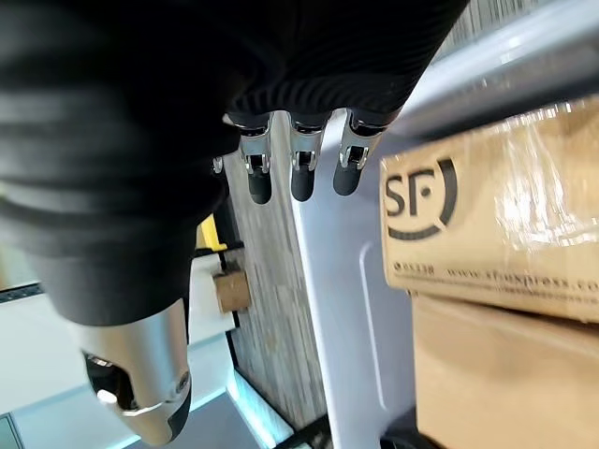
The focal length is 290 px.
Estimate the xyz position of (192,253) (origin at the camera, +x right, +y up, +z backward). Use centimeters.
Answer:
(-2.2, -0.3, -6.9)

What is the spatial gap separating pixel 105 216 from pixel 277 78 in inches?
1.76

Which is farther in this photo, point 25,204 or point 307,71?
point 307,71

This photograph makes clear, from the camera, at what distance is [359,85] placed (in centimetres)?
7.8

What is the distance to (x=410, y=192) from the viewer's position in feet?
0.83

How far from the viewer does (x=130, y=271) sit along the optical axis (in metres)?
0.06

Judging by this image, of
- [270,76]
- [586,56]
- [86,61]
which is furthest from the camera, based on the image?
[586,56]

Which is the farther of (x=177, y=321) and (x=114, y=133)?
(x=177, y=321)

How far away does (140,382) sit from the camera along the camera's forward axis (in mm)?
67

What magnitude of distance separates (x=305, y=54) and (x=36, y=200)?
0.06 metres

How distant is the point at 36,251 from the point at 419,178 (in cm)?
25.2

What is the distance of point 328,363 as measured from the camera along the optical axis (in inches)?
14.99

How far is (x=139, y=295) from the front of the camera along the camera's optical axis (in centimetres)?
5.9

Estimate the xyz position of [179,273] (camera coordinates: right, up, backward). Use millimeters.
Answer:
(-23, -8, -65)

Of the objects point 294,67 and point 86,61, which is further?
point 294,67

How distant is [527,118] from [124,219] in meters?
0.24

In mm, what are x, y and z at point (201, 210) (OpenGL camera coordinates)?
(-17, 6, -61)

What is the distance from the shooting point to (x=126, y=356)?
6.4 cm

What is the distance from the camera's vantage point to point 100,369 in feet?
0.21

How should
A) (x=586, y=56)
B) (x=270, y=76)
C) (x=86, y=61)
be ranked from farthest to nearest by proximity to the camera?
(x=586, y=56) → (x=270, y=76) → (x=86, y=61)

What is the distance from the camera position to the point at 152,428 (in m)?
0.07

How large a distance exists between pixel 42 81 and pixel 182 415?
8.0 cm

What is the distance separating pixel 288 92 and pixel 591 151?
7.84 inches
